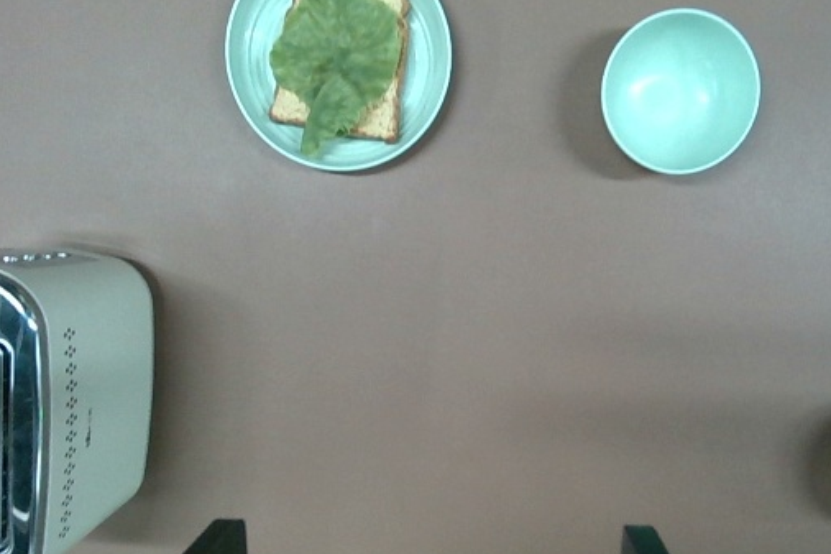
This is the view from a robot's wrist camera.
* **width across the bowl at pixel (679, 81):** 13.3 centimetres
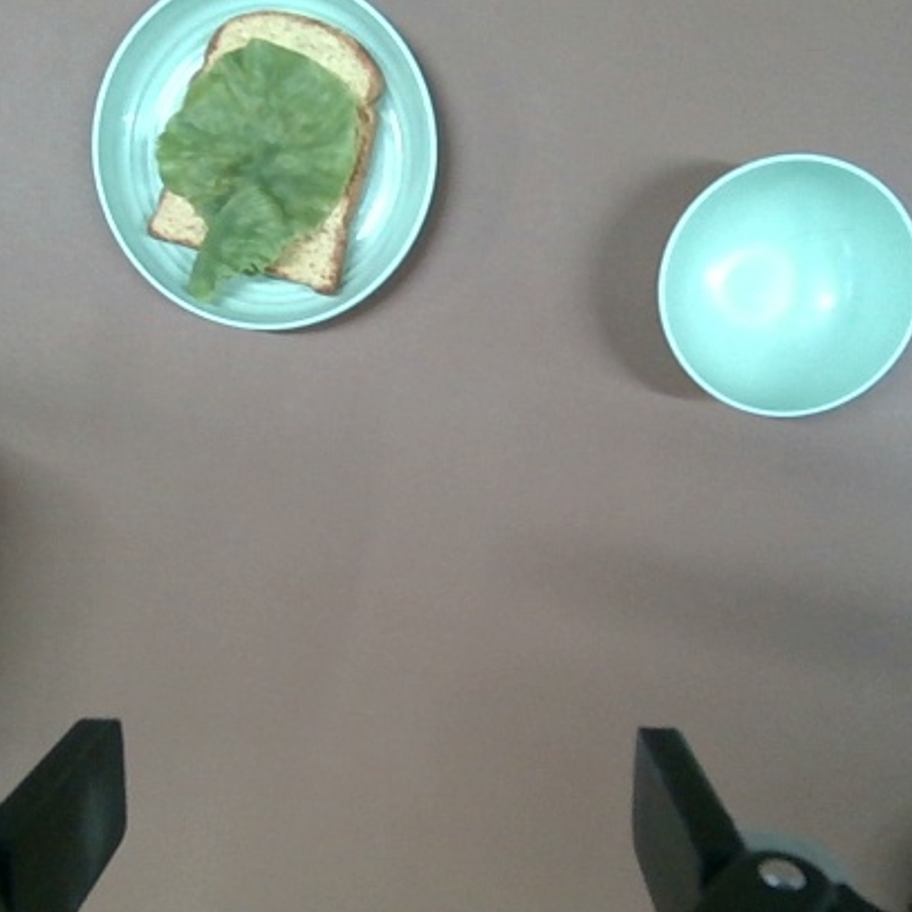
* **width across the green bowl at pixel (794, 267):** 13.4 centimetres
